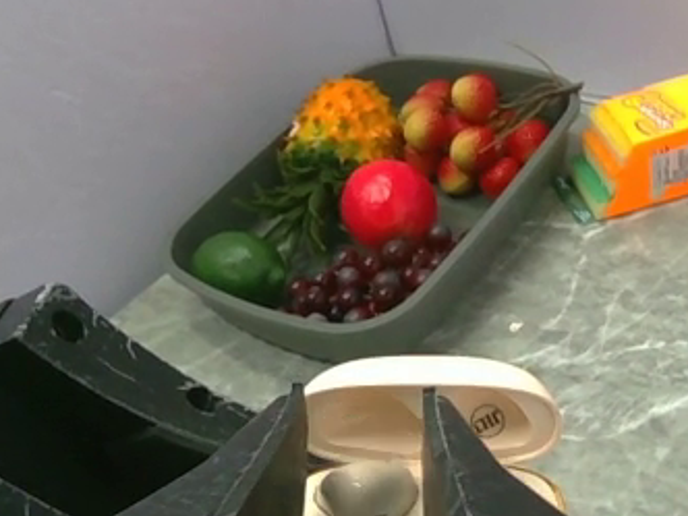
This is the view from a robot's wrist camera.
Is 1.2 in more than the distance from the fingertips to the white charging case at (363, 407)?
yes
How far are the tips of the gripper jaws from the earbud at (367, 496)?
roughly 1.8 cm
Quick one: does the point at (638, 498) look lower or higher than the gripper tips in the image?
lower
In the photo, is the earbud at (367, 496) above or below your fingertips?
below
